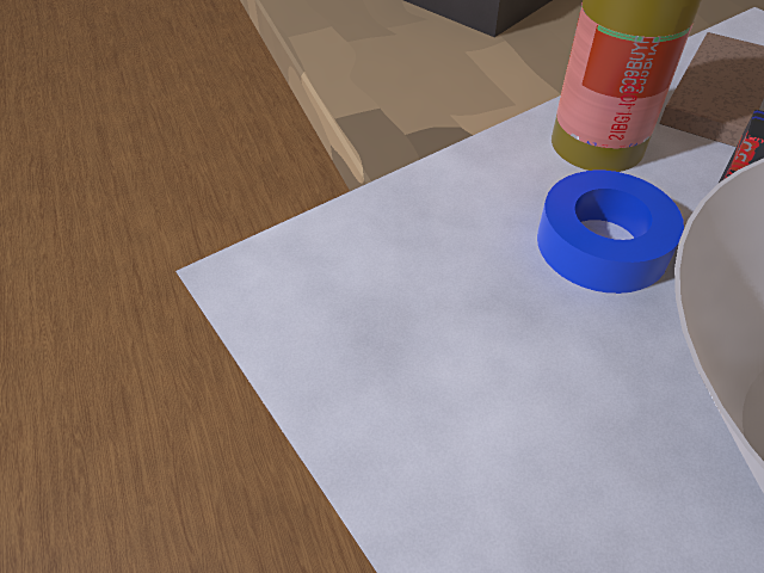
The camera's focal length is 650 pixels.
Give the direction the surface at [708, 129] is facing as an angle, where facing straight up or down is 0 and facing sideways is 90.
Roughly 90°
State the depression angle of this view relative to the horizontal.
Roughly 49°
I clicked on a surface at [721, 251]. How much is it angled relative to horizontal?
Roughly 57°
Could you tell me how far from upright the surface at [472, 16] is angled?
Roughly 0°
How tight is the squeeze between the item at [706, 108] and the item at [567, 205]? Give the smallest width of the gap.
Roughly 7.5cm
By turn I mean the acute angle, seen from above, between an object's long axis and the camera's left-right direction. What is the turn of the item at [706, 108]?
Roughly 59°
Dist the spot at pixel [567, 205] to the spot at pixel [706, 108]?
Roughly 12.2cm
